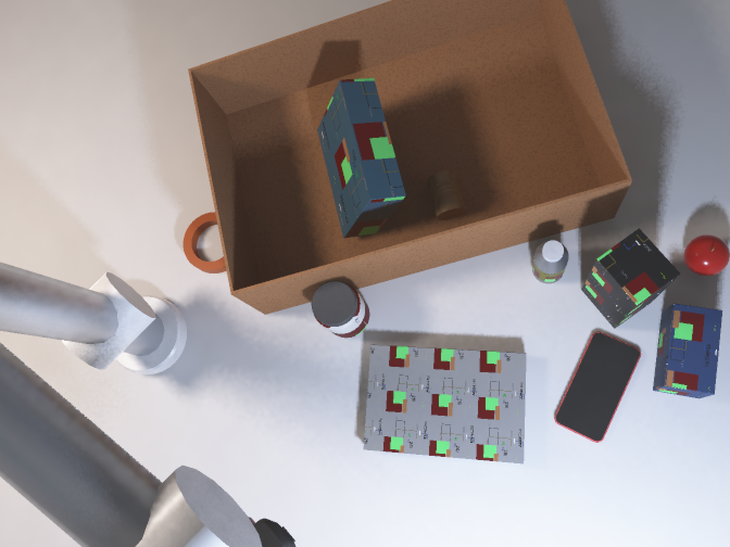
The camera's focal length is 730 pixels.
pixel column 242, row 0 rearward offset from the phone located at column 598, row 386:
0.29 metres
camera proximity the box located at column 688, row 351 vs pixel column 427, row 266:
the box located at column 688, row 351
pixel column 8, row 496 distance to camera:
1.26 metres
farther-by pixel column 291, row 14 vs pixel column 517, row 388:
0.26 metres
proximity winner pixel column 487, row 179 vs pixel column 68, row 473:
pixel column 68, row 473
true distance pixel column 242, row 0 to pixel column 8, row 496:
1.02 metres
